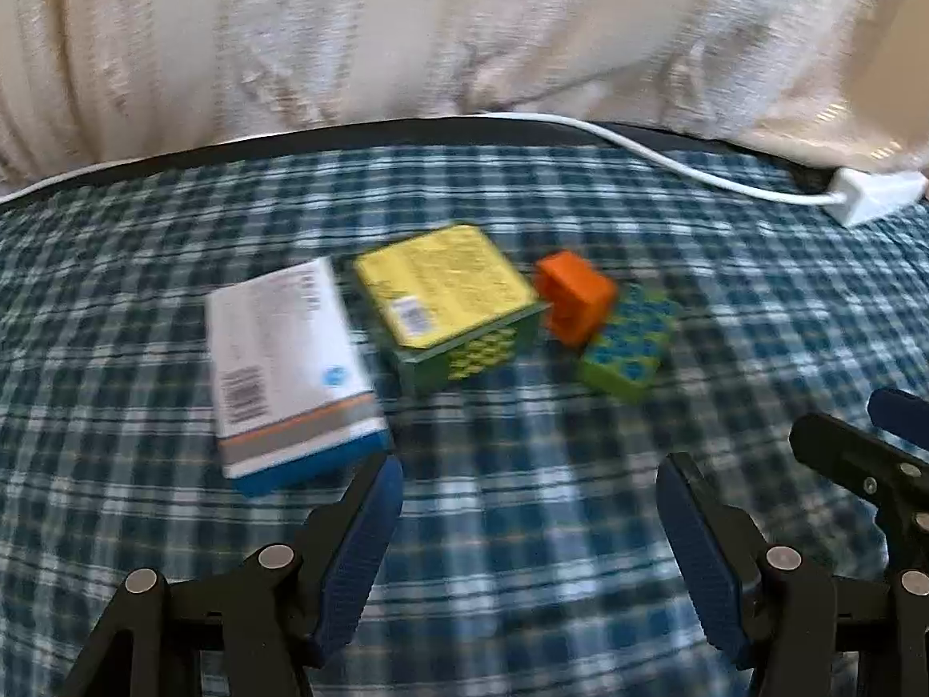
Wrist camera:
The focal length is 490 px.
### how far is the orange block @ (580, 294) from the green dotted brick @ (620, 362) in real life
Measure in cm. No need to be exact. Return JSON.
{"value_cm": 3}

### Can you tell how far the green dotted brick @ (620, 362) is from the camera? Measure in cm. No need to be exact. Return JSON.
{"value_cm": 21}

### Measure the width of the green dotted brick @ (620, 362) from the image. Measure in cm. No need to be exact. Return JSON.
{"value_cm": 3}

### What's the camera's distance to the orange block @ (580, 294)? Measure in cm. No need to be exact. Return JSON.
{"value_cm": 21}

